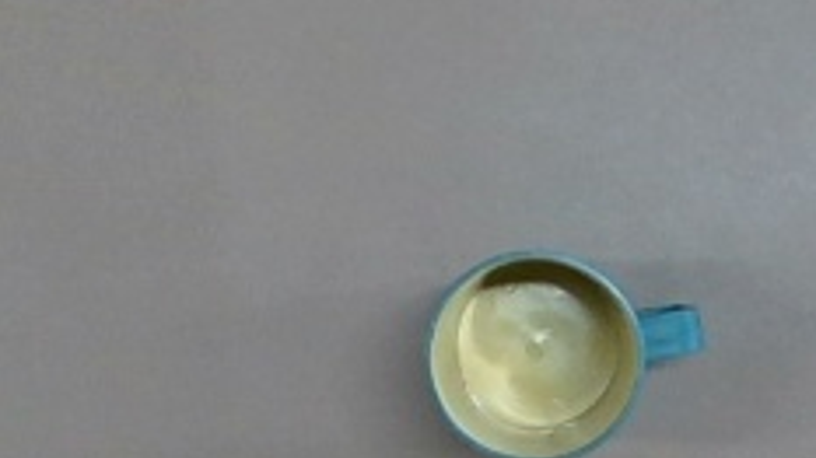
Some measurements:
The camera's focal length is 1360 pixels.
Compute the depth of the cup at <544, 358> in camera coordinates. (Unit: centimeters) 58.5 cm
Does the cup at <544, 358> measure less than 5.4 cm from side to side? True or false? False
